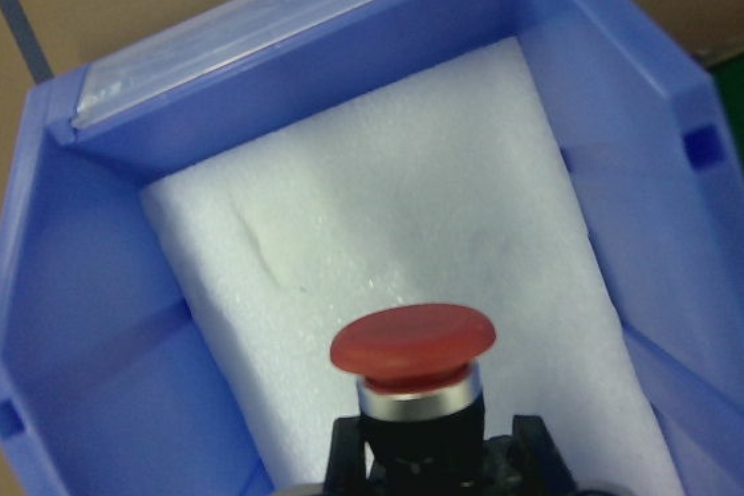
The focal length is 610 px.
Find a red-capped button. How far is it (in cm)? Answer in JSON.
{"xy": [414, 348], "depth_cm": 13.1}
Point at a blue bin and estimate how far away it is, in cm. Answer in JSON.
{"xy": [104, 397], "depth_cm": 19.4}
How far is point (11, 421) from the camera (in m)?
0.163
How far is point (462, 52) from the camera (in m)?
0.251
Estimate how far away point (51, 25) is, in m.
0.282
